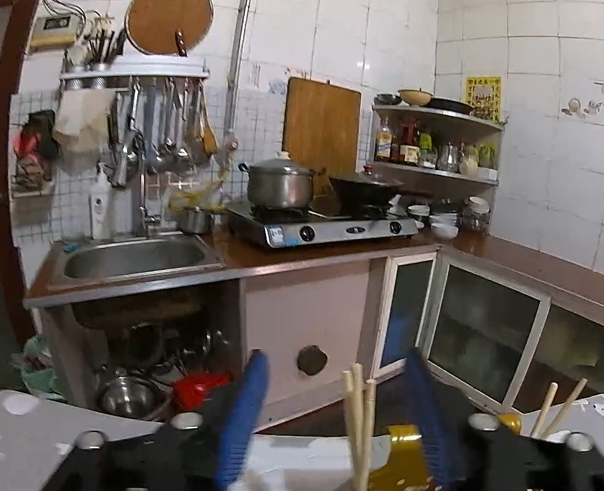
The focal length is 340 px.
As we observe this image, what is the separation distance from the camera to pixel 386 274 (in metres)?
1.27

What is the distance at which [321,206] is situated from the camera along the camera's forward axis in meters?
1.46

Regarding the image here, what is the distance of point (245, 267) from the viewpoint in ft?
3.10

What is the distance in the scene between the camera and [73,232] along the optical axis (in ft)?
3.72

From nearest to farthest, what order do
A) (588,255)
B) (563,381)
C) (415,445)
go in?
(415,445) → (563,381) → (588,255)

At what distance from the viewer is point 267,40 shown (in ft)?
4.41

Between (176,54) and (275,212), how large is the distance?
2.573ft

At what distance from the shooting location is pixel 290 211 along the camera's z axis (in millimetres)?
1249

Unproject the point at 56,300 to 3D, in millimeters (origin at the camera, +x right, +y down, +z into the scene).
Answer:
(-609, 119, 666)

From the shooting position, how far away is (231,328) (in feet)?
3.47

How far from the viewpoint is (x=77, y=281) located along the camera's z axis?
29.35 inches

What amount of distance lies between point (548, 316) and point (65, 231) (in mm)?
1890

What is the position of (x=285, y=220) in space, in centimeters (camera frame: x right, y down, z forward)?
(-5.6, -8.6, 114.5)

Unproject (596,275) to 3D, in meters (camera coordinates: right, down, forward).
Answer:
(1.374, 0.107, 1.142)

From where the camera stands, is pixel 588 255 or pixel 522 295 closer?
pixel 522 295

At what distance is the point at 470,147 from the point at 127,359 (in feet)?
6.44

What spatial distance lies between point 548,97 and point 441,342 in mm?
1430

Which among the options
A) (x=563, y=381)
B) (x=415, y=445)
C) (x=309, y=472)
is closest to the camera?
(x=415, y=445)

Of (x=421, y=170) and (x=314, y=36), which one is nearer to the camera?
(x=314, y=36)

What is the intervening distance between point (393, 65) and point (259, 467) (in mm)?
2025

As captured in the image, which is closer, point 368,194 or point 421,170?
point 368,194

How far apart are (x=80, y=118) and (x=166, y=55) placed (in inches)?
17.43

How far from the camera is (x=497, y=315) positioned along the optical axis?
3.938 feet
